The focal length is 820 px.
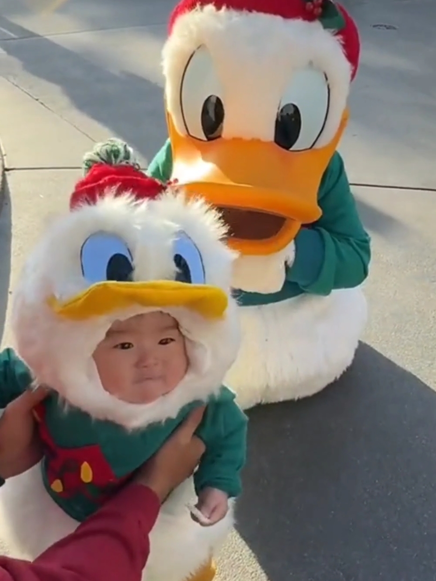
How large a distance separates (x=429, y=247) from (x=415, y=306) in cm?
29

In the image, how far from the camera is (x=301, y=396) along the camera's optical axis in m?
1.51

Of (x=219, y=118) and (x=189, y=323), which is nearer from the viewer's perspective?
(x=189, y=323)

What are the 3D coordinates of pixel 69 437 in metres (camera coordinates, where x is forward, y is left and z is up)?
(0.94, 0.17, -0.17)

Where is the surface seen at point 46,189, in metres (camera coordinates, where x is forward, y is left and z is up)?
(2.31, 0.48, 0.29)

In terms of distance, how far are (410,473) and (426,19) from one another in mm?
3346

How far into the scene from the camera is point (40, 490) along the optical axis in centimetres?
100

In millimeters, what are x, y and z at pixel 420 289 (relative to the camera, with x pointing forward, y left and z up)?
(1869, -461, 2)

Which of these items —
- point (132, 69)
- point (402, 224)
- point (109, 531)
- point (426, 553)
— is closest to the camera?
point (109, 531)

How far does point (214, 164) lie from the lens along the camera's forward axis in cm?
122

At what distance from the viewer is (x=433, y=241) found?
2068mm

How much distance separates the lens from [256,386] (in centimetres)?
146

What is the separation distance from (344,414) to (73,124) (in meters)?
1.66

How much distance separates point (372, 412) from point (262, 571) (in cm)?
42

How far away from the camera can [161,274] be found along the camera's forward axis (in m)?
0.84

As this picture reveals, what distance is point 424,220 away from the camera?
7.13 ft

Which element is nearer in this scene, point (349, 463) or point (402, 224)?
point (349, 463)

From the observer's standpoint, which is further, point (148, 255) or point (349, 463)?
point (349, 463)

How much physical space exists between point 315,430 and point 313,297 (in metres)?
0.24

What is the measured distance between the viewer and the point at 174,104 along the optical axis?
1.31 m

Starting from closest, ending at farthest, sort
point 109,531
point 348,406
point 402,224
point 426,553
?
point 109,531 → point 426,553 → point 348,406 → point 402,224

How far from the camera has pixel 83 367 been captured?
850 mm

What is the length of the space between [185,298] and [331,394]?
0.80 metres
